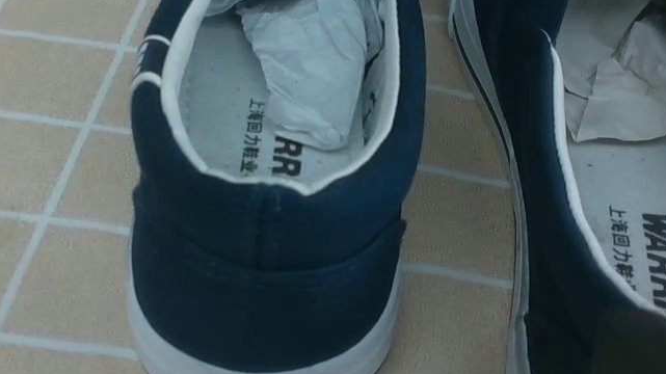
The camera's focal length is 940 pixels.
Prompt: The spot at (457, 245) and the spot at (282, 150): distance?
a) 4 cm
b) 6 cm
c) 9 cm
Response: b

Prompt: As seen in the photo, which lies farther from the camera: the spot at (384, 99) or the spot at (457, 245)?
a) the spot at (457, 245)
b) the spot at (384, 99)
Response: a

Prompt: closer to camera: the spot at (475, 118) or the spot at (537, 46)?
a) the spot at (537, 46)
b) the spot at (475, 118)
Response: a

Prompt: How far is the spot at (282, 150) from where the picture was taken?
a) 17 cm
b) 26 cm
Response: b

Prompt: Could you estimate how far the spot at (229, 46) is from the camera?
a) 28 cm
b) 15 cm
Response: a

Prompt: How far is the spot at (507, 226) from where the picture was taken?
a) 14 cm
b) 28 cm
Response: b

